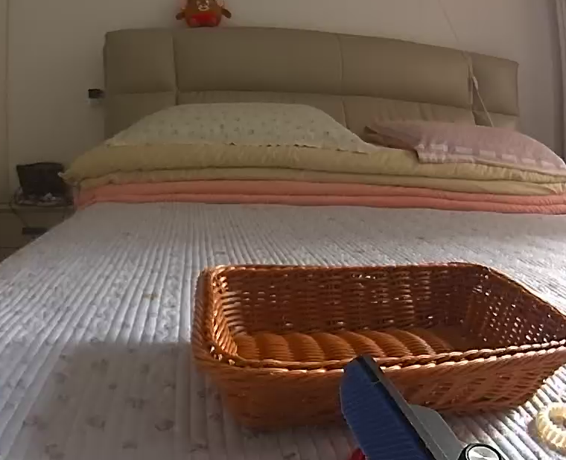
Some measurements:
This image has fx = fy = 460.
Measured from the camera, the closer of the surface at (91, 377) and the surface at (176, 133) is the surface at (91, 377).
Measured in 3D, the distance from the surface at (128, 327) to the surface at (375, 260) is 0.42 m.
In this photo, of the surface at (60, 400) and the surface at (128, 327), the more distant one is the surface at (128, 327).
